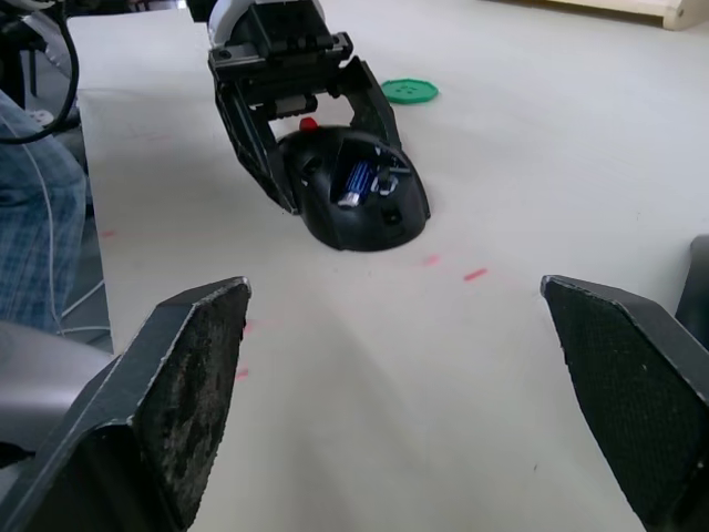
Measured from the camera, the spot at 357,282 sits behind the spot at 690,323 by 5.6 centimeters.
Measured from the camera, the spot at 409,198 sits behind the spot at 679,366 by 15.4 centimeters.
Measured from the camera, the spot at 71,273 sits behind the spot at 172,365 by 81.3 centimeters.
